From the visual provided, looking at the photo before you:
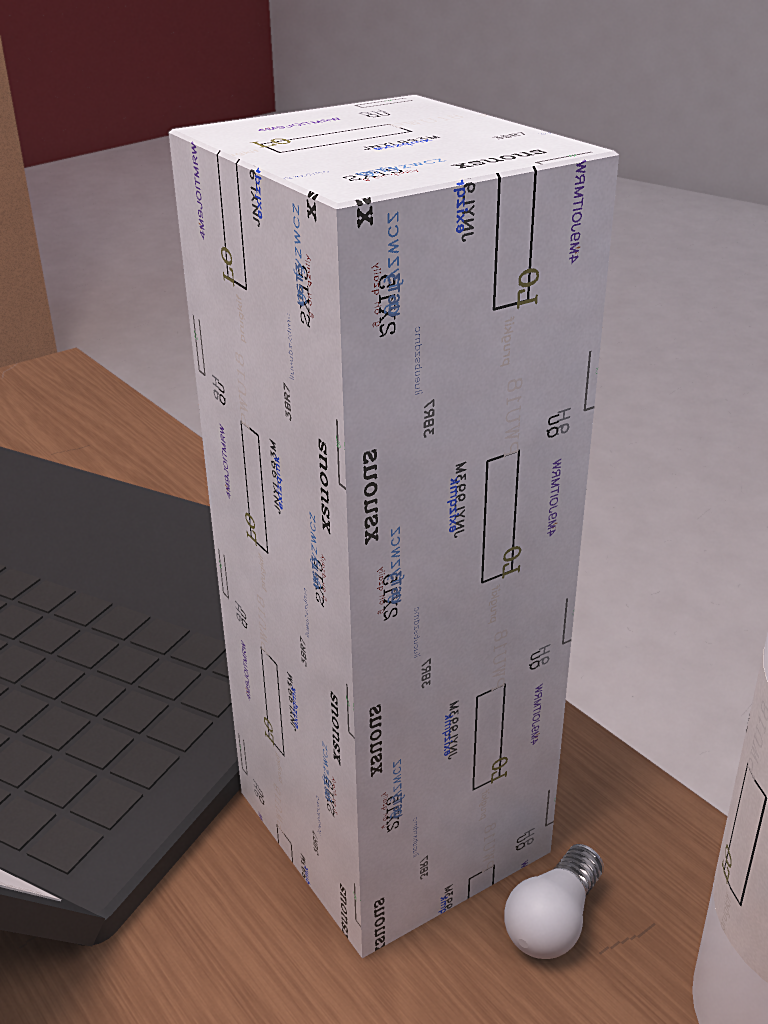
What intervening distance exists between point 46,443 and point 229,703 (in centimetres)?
25.5

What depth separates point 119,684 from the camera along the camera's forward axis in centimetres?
39.5

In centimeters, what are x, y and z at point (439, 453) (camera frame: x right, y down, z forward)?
(1.2, -1.3, 23.9)

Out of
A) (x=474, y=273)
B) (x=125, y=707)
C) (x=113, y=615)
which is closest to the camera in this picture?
(x=474, y=273)

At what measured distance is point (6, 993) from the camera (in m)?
0.30

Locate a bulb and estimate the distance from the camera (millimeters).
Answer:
(553, 904), 300 millimeters

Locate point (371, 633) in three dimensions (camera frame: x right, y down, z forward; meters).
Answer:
(-0.003, 0.028, 0.253)

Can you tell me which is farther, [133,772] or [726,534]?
[726,534]

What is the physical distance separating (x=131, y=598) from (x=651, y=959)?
9.38 inches

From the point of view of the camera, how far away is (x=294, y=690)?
0.957ft

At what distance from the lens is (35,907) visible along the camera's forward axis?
0.28 metres

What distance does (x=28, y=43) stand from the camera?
3646 mm

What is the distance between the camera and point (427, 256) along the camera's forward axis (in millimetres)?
214

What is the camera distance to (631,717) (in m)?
1.39

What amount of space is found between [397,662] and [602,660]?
4.150 feet

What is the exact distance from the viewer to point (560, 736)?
0.32 meters

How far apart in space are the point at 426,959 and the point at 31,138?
3.93 m

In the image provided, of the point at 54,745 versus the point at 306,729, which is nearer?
the point at 306,729
